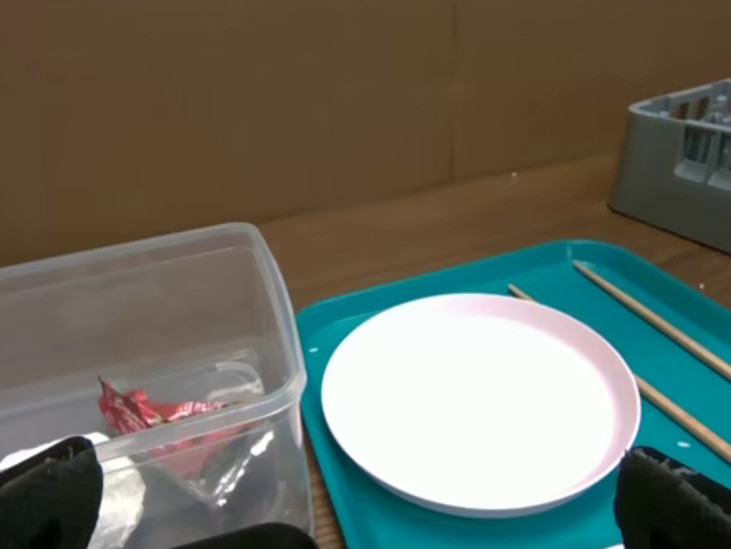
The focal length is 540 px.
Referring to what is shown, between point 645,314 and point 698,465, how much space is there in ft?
0.448

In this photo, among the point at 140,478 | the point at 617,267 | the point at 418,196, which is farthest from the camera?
the point at 418,196

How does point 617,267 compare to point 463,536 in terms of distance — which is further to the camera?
point 617,267

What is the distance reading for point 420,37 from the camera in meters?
0.577

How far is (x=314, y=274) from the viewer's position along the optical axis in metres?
0.503

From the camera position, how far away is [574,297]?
431mm

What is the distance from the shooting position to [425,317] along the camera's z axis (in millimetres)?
398

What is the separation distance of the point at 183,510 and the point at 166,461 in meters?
0.029

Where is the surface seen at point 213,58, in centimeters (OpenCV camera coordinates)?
(-14.9, -21.0, 52.2)

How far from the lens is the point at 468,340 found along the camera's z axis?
1.265 ft

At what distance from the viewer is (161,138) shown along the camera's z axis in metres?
0.541

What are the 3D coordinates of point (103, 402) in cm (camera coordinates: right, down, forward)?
(-16.6, 8.1, 33.7)

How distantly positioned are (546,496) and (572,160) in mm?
539

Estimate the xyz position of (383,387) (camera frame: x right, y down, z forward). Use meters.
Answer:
(0.012, 0.074, 0.352)

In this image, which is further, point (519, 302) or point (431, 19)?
point (431, 19)

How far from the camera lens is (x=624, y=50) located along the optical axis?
663 mm

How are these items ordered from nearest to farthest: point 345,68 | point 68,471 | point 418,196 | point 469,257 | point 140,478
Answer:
point 68,471
point 140,478
point 469,257
point 345,68
point 418,196

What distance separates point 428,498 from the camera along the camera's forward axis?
0.863 feet

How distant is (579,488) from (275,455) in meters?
0.148

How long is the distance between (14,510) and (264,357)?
12.14 inches

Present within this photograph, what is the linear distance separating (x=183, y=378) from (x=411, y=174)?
0.380 meters

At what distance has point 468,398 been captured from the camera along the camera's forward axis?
13.40 inches

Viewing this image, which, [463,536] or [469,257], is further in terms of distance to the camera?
[469,257]
